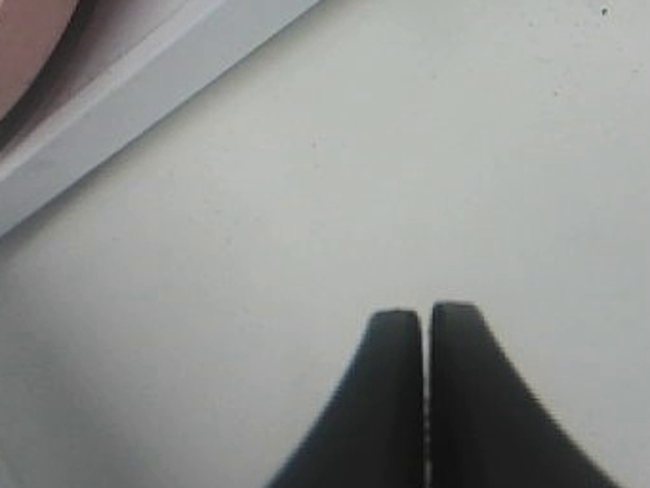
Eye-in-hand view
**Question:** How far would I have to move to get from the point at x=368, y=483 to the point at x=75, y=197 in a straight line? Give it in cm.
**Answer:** It's about 29.4 cm.

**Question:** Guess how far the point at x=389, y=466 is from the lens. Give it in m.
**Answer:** 0.084 m or so.

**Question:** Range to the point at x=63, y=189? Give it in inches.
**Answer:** About 14.2 in.

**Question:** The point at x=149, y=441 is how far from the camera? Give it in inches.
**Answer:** 12.7 in, roughly.

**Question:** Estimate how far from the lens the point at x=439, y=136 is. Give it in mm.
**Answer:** Maybe 249 mm.

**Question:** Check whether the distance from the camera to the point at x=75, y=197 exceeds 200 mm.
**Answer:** yes

